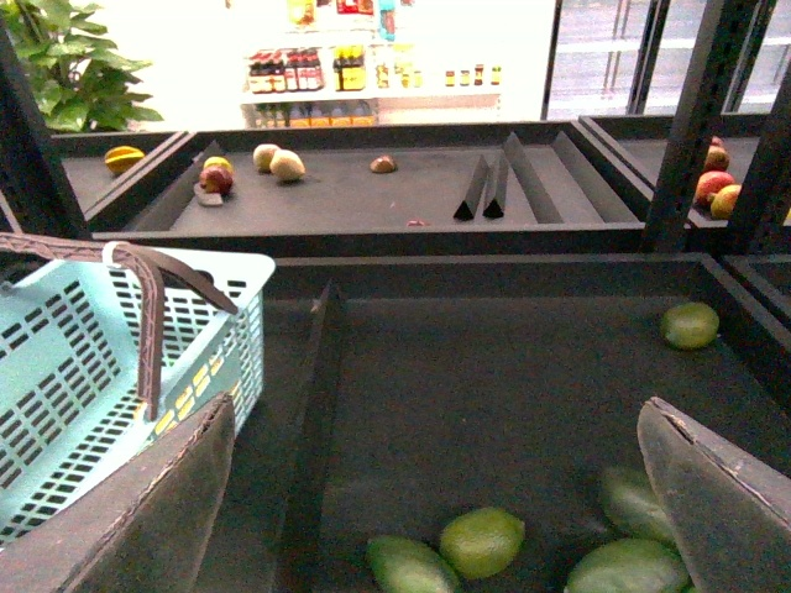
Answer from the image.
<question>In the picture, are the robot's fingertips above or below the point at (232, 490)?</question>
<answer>above</answer>
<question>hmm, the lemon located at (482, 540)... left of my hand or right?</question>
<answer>right</answer>
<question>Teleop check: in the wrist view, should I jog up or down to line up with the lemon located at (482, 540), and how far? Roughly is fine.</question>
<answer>down by 0.34 metres</answer>
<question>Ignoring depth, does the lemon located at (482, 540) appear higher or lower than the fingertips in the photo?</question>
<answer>lower</answer>
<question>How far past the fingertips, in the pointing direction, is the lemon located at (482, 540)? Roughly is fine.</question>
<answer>0.20 metres</answer>
